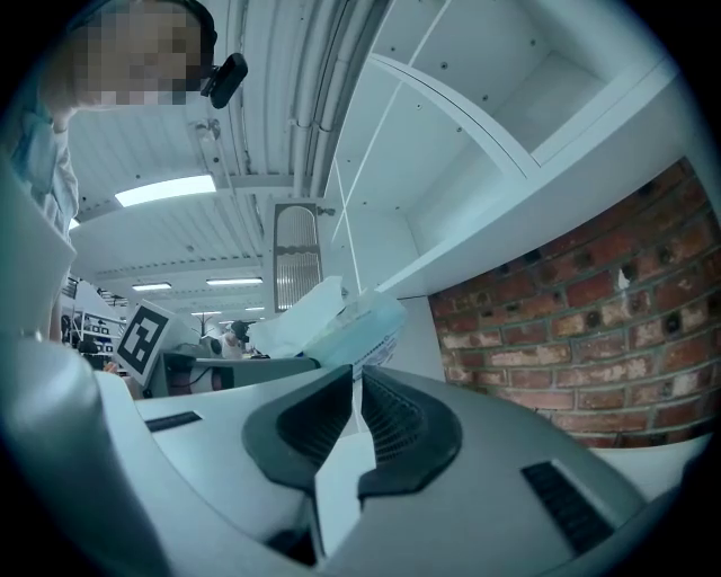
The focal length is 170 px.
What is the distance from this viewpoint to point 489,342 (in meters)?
0.401

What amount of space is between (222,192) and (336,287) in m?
2.046

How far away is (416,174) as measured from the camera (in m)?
0.432

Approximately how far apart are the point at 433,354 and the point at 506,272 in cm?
30.9

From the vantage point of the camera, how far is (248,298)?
3.599 meters

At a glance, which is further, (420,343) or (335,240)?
(335,240)

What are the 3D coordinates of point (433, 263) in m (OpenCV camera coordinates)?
(0.103, -0.030, 0.228)

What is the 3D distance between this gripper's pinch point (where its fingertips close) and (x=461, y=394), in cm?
6.9

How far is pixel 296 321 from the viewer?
16.5 cm

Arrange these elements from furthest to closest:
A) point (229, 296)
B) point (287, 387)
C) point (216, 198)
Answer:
point (229, 296)
point (216, 198)
point (287, 387)

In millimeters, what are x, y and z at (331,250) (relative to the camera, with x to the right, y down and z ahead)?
(-132, -160, 797)

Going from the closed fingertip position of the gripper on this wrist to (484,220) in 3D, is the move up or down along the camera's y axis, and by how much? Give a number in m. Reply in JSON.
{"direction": "up", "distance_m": 0.116}

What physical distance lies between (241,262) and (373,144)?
3.546 m

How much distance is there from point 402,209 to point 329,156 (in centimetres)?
107.3

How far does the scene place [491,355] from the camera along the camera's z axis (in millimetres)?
392

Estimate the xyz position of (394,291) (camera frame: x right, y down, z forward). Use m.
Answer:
(0.078, 0.015, 0.370)

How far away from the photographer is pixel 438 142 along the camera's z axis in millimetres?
332

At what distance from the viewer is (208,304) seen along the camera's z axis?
3.437 meters

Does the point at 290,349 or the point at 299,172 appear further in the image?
the point at 299,172

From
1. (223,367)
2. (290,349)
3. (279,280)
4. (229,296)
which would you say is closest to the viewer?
(223,367)

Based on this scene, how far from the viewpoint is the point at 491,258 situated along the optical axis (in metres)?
0.258

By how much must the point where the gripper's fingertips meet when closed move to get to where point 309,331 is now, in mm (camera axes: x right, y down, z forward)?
(-41, -7, 51)

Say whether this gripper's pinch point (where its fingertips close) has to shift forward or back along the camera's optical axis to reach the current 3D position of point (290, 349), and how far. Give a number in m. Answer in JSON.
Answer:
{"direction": "forward", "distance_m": 0.043}

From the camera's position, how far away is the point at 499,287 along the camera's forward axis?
374mm

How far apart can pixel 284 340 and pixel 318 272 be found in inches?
24.10

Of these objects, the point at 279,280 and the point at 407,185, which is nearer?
the point at 407,185

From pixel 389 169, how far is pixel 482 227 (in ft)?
1.219
